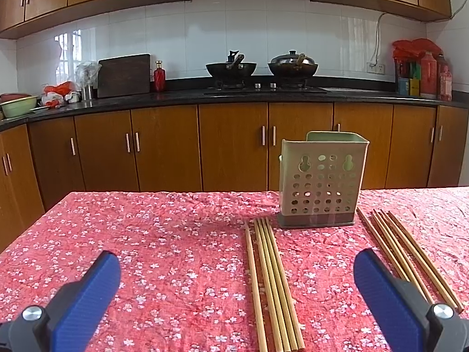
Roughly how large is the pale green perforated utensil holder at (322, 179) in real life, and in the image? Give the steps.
Physical span ≈ 15.7 cm
Endpoints: (321, 227), (325, 131)
Span in pixels = √((325 − 321)² + (227 − 131)²) = 96 px
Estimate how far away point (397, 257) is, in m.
0.339
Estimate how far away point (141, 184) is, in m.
1.588
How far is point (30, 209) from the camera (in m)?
1.441
